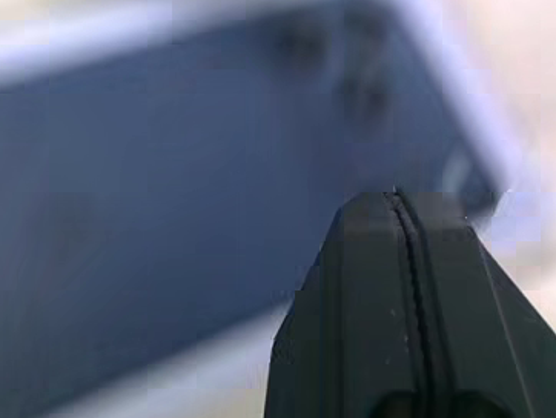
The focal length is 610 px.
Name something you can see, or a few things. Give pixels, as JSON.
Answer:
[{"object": "lid", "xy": [85, 262]}]

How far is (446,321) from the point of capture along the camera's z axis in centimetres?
6.4

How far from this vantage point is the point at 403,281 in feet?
0.231

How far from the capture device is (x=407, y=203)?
0.275 ft

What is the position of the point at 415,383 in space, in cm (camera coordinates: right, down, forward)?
(1.4, 1.7, 6.0)

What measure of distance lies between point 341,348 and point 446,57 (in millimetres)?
154

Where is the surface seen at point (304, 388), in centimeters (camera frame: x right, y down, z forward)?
(0.3, 1.8, 6.2)

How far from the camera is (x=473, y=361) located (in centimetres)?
6.0

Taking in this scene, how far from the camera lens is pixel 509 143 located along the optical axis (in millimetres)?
186

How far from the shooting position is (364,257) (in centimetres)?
7.3

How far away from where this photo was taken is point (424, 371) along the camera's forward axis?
6.1cm

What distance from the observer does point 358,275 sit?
0.070m
